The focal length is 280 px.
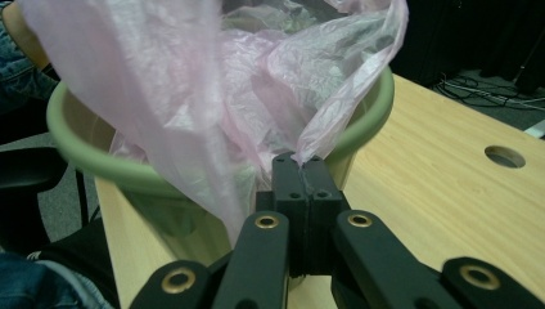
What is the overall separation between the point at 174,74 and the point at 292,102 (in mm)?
74

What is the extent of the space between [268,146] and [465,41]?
211.3 centimetres

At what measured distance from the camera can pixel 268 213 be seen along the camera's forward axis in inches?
2.87

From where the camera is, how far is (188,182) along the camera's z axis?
0.352 feet

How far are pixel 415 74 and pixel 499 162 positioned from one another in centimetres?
146.1

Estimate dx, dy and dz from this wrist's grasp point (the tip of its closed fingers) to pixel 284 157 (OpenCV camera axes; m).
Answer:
(-0.004, -0.005, 0.001)

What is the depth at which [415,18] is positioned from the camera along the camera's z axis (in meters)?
1.476

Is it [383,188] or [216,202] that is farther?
[383,188]

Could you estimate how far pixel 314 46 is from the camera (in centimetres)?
17.1

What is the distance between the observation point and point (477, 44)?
6.006 feet

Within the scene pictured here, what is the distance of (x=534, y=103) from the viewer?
1.667 meters

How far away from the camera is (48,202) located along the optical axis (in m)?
1.165

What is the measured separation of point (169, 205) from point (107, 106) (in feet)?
0.181

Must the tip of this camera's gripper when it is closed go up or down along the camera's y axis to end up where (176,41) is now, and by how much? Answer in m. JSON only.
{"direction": "up", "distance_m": 0.050}

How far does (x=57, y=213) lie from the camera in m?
1.125

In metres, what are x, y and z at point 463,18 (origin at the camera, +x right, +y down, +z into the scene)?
(1.067, -0.756, 1.545)

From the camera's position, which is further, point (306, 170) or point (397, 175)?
point (397, 175)

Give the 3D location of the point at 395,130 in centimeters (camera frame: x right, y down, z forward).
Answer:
(20.2, -3.9, 45.6)

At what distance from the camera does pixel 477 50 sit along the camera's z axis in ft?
6.192

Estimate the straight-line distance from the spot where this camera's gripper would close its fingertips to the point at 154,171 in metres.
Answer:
0.058

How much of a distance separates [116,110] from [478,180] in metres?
0.426

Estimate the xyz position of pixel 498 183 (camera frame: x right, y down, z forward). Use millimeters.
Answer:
(298, 38, 365)

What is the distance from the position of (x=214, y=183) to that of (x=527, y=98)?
7.503 ft

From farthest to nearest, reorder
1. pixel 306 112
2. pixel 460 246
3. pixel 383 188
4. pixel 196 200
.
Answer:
1. pixel 383 188
2. pixel 460 246
3. pixel 306 112
4. pixel 196 200

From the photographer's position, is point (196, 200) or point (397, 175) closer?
point (196, 200)

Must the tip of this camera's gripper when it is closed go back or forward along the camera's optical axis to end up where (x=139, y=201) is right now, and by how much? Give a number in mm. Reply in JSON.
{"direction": "forward", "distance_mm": 37}

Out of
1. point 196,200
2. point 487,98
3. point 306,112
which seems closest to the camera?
point 196,200
